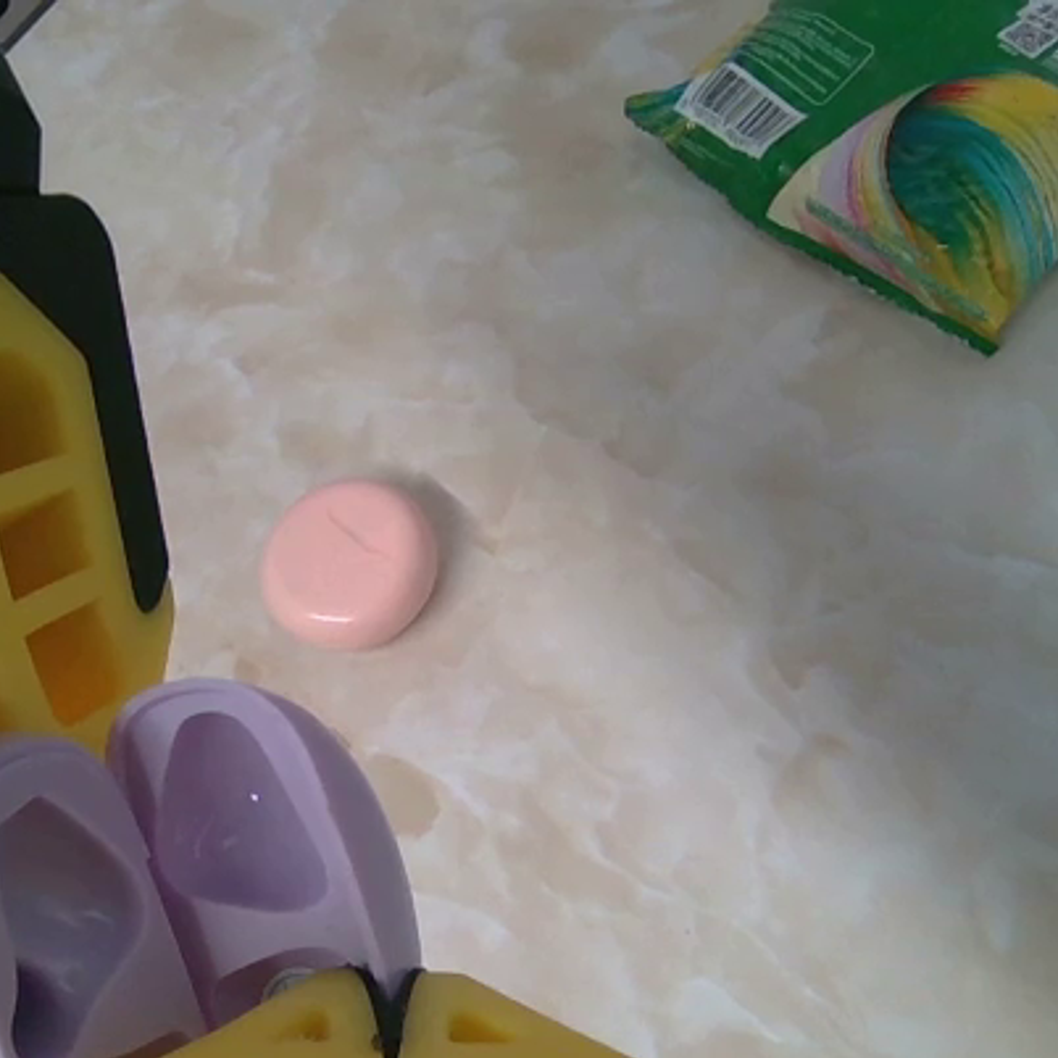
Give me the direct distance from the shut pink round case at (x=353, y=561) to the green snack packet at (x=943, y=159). 7.3 inches
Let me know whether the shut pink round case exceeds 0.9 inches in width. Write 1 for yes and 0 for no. 1
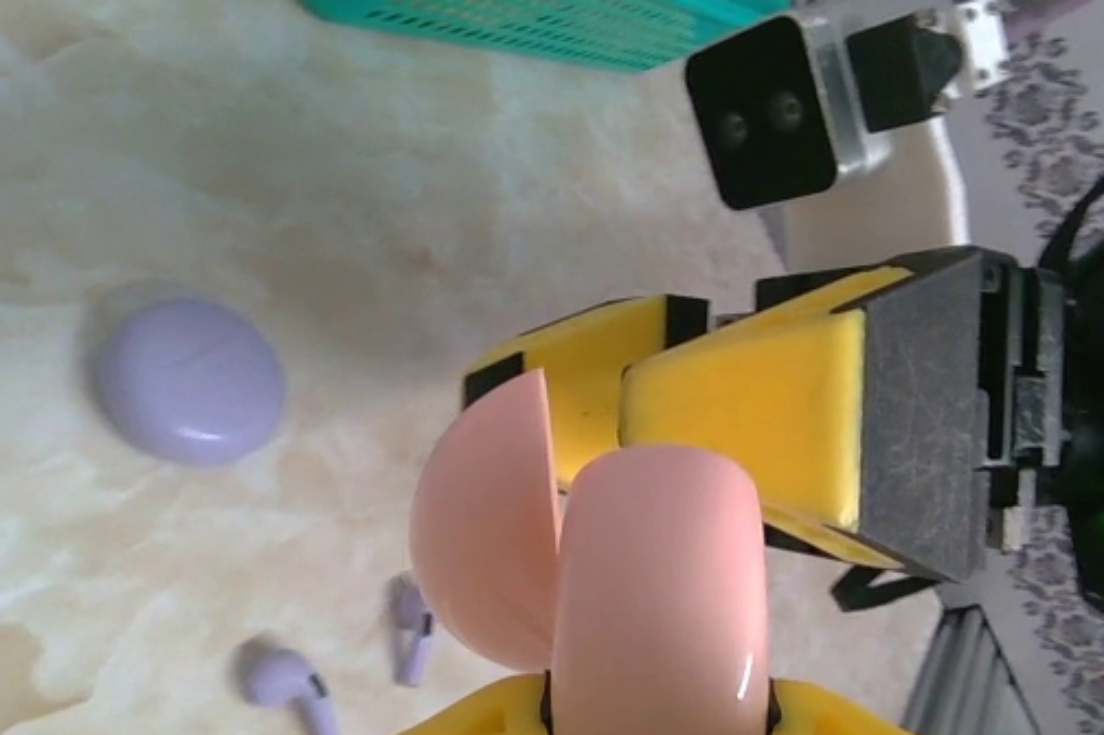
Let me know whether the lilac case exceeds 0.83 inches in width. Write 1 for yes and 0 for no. 1
